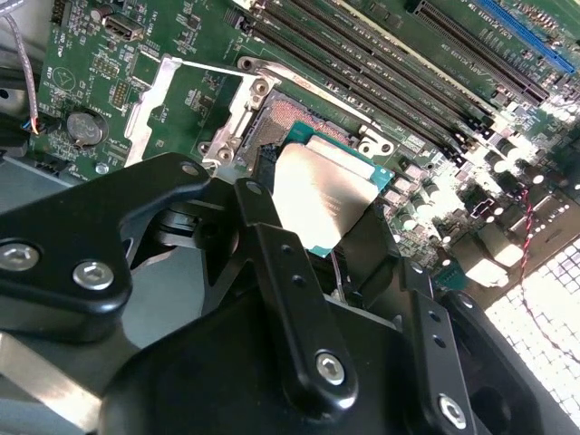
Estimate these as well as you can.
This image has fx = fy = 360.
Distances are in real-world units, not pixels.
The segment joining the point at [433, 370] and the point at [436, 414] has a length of 1.1 cm.
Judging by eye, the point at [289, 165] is 13.9 cm from the camera.
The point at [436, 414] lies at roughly 6.5 cm from the camera.
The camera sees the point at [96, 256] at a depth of 6.6 cm.
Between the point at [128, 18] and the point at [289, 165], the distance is 11.9 cm.
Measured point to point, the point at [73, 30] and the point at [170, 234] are 15.1 cm apart.
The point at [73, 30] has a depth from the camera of 18.4 cm.
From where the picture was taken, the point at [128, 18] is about 17.7 cm away.
